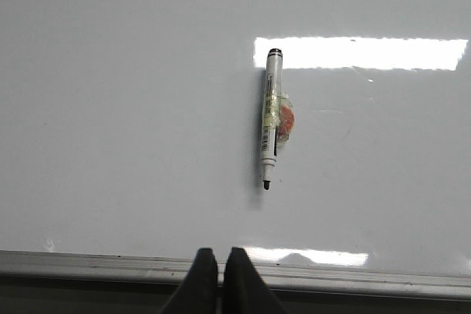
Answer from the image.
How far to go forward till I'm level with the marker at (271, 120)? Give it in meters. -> 0.238 meters
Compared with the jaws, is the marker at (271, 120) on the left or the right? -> right
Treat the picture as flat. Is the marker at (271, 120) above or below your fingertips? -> above
